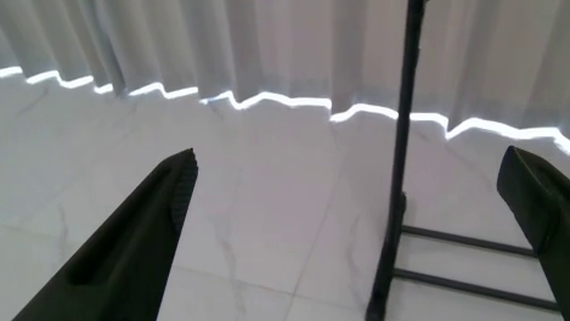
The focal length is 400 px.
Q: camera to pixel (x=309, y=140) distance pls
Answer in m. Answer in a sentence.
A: I'd estimate 1.36 meters.
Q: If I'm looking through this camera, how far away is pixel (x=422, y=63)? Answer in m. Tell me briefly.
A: Roughly 1.31 meters from the viewpoint.
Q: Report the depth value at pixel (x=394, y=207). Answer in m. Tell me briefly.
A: 0.83 meters.
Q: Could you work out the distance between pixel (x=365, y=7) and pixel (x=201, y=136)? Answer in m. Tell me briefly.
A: About 0.71 meters apart.
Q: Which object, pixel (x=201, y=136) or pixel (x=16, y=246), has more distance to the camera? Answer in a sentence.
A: Pixel (x=201, y=136) is deeper.
